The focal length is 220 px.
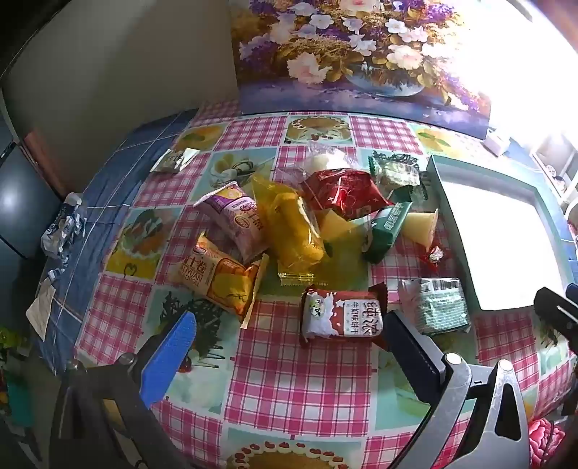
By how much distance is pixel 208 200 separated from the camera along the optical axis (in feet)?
0.776

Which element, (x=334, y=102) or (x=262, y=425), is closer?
(x=262, y=425)

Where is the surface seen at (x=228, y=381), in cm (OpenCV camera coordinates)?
(-5.4, 12.0, 16.9)

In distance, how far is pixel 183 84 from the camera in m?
0.446

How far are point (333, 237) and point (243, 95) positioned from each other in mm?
380

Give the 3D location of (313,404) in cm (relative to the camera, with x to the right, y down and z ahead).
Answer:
(2.1, 13.1, 15.1)

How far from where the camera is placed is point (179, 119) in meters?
0.479

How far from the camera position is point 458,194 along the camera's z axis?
0.248 metres

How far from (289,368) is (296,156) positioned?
282 mm

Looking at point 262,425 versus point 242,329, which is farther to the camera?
point 242,329

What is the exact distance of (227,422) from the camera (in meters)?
0.144

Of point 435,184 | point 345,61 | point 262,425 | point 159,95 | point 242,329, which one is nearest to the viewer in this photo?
point 262,425

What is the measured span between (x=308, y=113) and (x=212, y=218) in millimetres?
317

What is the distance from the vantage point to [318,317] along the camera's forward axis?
0.171m

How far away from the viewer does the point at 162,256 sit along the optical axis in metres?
0.251

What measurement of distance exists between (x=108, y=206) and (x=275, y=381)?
435 millimetres

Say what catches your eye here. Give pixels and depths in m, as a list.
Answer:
- orange roll packet (220, 280): 0.187 m
- red packet (341, 193): 0.200 m
- brown-and-white biscuit packet (341, 316): 0.170 m
- purple packet (238, 220): 0.218 m
- bench (300, 382): 0.165 m
- yellow wrapper (296, 231): 0.181 m

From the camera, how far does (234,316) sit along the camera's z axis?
204 mm
